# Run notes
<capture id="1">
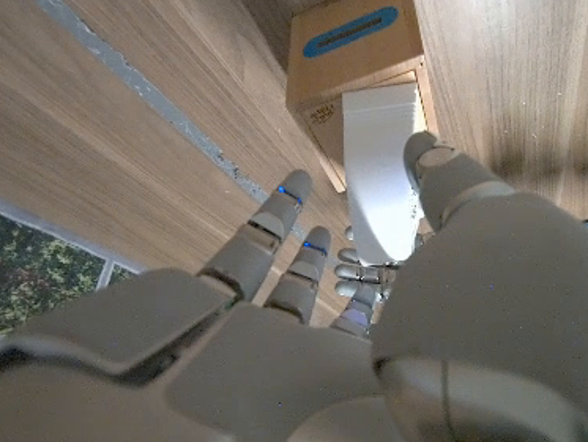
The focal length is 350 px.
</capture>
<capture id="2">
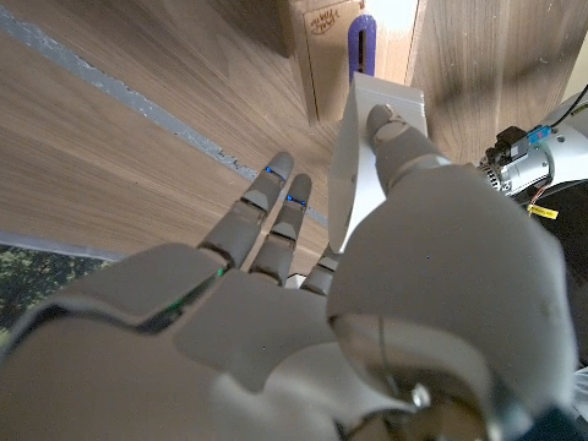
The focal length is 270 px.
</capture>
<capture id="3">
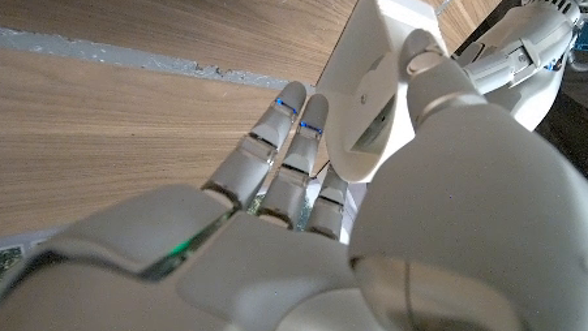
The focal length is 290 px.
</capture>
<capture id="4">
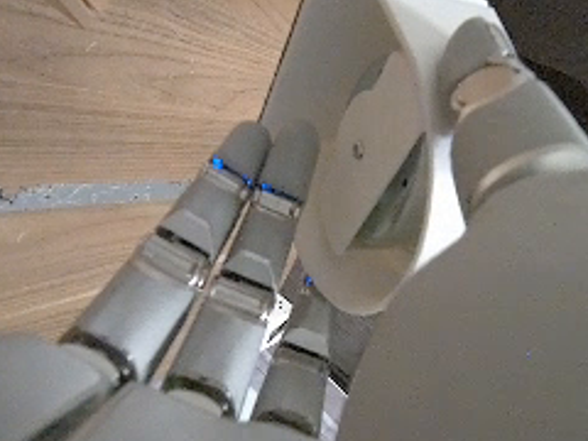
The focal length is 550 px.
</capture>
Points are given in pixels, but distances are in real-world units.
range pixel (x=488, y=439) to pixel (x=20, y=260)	42.6 centimeters
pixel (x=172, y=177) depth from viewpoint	52.8 centimeters
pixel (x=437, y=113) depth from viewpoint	12.1 centimeters
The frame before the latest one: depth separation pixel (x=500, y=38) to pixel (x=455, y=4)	29.3 centimeters
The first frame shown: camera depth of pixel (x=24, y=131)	40.1 centimeters
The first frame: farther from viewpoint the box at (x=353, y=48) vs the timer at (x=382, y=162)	The box
